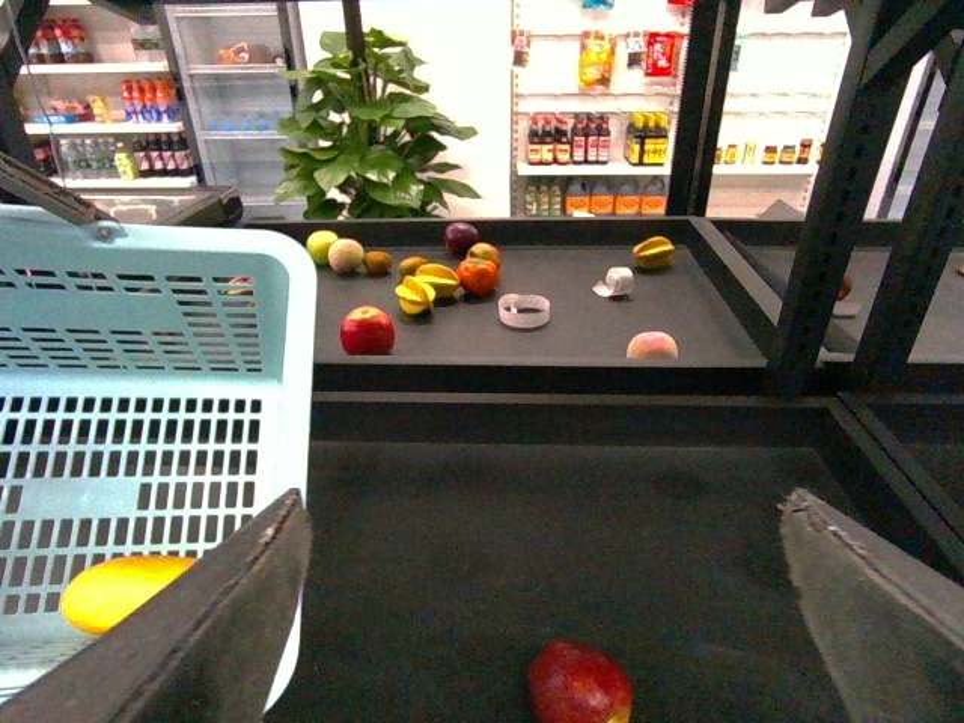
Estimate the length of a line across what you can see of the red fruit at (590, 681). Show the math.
Actual size ≈ 8.3 cm
Endpoints: (527, 681), (628, 681)
Apparent size = 628 - 527 = 101 px
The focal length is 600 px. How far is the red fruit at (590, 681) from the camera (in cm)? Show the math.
Depth = focal length · actual size / apparent size = 600 · 8.3 / 101 = 49.3 cm
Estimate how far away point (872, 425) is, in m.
0.738
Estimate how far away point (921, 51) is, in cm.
56.4
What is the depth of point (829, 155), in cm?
68.2
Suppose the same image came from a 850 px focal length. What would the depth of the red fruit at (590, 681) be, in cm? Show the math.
Depth = focal length · actual size / apparent size = 850 · 8.3 / 101 = 69.9 cm
